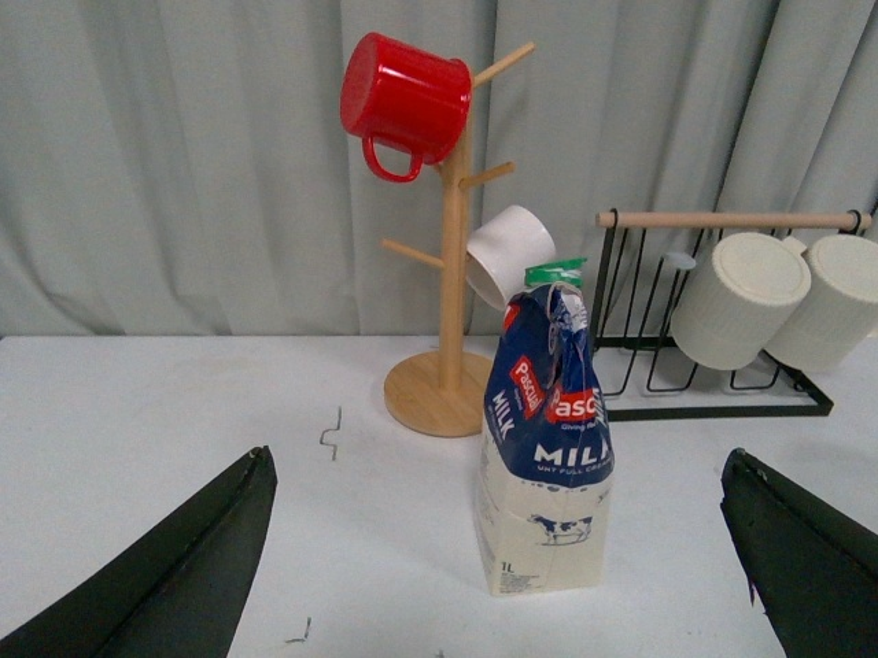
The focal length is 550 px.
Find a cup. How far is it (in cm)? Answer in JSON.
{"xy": [406, 96], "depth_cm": 35.2}
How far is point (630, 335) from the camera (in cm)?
62.4
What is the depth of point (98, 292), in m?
0.577
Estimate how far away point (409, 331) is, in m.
0.633
